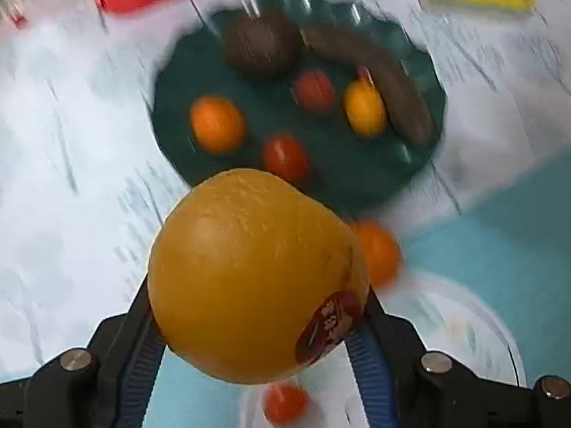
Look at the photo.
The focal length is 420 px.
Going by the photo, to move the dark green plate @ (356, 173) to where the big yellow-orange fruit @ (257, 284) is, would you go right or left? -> left
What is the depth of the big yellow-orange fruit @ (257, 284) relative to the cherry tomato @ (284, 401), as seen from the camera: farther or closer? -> closer
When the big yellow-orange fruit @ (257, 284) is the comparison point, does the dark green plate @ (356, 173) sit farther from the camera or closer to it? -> farther
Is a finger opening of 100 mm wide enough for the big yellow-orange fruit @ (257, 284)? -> yes
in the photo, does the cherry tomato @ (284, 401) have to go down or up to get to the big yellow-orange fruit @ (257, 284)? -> up
